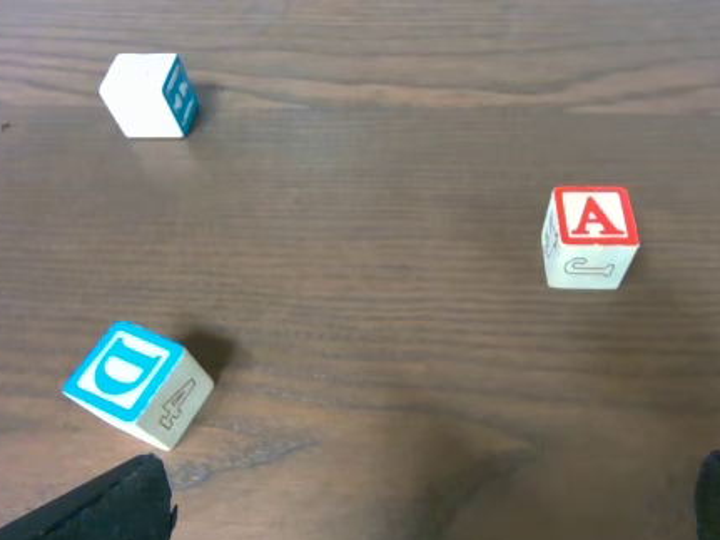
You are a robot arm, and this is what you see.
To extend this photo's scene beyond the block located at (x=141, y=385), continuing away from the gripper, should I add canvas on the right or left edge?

left

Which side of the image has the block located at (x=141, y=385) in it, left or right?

left

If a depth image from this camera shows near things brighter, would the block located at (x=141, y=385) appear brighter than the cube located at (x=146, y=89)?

yes

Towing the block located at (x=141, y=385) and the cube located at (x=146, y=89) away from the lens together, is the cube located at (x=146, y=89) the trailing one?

no

